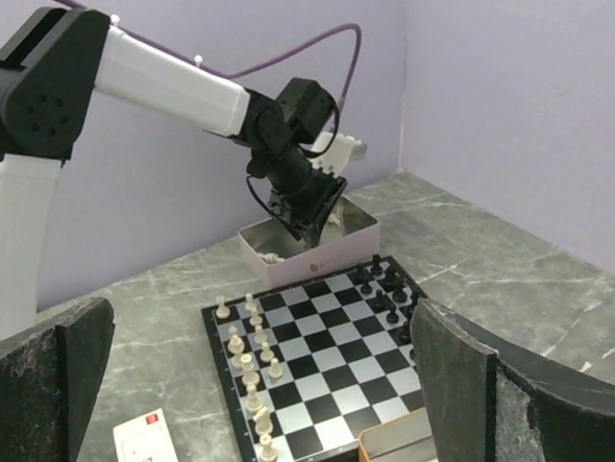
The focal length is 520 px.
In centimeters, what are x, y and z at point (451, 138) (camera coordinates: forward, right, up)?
(90.3, 24.3, 15.6)

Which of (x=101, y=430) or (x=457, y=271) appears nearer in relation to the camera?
(x=101, y=430)

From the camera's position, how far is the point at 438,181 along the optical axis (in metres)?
0.960

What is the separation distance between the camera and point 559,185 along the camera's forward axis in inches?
29.36

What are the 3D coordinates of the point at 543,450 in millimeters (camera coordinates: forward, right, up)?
(76, 34, -32)

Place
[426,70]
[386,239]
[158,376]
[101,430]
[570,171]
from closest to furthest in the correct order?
1. [101,430]
2. [158,376]
3. [570,171]
4. [386,239]
5. [426,70]

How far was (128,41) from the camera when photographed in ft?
1.438

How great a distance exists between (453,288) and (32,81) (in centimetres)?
55.4

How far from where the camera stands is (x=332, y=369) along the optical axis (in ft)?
1.919

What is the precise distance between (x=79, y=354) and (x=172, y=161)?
0.696 m

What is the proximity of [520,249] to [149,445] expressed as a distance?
0.575 m

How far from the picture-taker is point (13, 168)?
40.1 cm

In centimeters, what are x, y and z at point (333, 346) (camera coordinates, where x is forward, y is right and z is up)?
(61.7, 3.0, -13.7)

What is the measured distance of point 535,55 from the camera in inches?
28.40

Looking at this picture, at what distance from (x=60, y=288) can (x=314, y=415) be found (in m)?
0.465

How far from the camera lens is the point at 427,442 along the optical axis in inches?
20.08

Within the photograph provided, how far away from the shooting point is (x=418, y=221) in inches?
33.89

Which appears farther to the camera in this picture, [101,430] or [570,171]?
[570,171]

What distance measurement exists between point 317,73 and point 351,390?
20.72 inches

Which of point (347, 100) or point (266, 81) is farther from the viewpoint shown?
point (347, 100)

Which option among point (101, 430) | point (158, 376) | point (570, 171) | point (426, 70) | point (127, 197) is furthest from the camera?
point (426, 70)

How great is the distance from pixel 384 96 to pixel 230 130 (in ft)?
1.604

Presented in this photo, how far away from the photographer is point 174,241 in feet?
2.770
